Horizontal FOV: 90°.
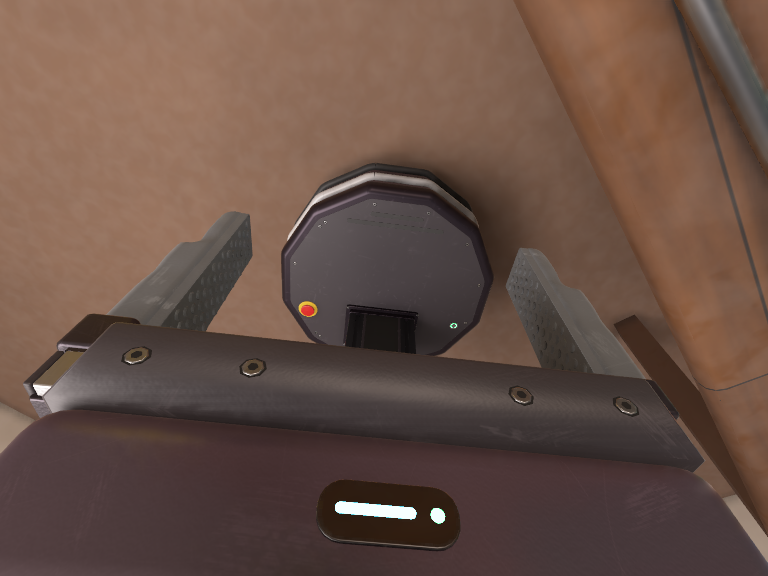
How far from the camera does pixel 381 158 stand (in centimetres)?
101.3

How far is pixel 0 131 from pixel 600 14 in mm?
1393

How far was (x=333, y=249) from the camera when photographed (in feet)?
2.87

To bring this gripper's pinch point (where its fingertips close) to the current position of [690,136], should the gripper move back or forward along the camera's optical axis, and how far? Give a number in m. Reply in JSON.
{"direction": "forward", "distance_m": 0.072}

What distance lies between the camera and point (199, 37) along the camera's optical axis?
87.3cm

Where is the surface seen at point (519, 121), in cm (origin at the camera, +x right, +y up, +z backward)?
(33.7, 41.4, -95.4)

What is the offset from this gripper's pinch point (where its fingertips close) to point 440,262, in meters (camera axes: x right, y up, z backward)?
(0.130, 0.043, -0.722)

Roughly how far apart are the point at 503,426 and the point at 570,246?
1.21 meters

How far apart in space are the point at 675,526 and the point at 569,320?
0.07 m

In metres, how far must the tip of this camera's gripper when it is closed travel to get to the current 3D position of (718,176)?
0.24

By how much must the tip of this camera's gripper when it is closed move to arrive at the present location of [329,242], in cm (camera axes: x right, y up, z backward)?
(-12.3, 8.7, -70.0)

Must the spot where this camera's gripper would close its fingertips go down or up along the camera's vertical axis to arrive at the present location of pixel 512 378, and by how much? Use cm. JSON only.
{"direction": "down", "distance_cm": 3.4}

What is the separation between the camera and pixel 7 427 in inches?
62.60

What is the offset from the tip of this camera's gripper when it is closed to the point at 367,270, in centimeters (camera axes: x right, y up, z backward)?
(-3.9, 2.6, -73.9)

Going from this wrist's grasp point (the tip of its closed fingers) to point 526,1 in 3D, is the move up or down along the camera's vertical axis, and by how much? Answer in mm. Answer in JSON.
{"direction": "up", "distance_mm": 139}

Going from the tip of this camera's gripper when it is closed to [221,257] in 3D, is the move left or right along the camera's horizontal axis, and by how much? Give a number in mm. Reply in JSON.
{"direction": "left", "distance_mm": 55}

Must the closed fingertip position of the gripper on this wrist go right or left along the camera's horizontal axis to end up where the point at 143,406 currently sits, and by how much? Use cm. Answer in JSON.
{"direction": "left", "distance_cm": 3.8}

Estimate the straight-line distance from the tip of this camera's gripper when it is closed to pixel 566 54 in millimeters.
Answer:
162

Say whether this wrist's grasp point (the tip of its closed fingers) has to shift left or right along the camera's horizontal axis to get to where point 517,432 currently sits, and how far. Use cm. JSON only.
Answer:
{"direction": "right", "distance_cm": 2.3}

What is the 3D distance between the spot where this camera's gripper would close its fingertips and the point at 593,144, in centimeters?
17.5
